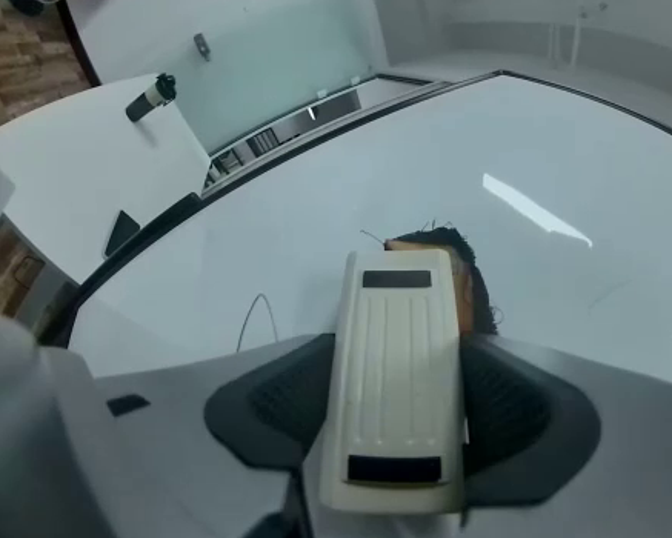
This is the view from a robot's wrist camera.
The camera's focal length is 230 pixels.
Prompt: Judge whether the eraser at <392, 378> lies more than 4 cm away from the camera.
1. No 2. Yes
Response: 2

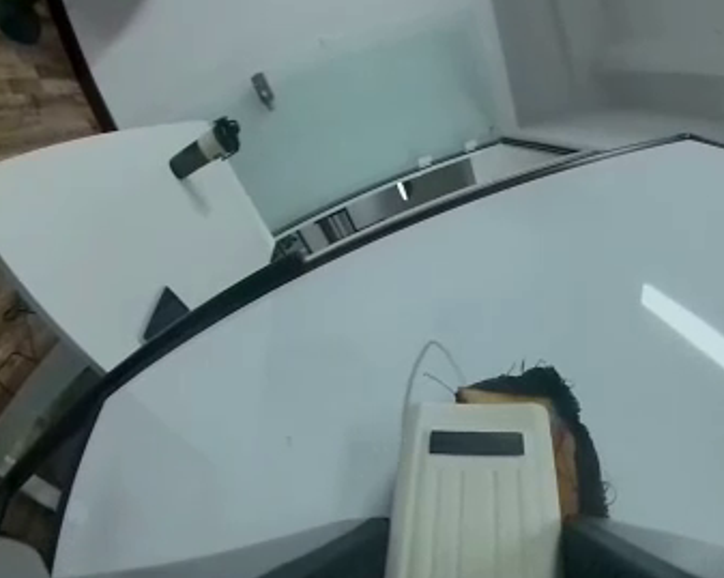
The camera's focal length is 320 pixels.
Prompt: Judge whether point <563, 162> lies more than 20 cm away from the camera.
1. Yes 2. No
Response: 1

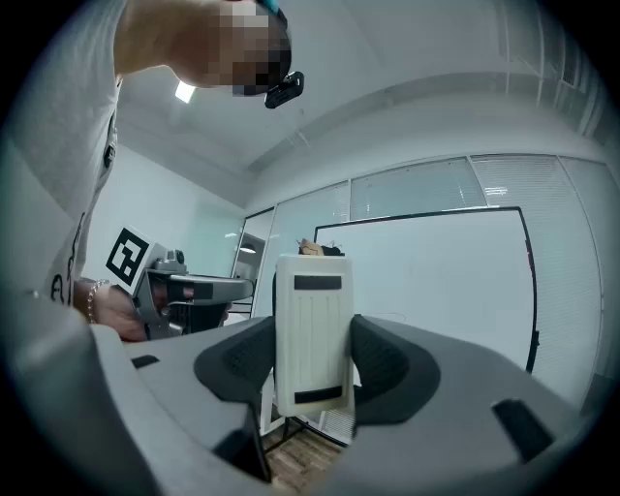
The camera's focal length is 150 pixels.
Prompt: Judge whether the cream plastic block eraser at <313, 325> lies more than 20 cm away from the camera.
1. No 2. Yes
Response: 1

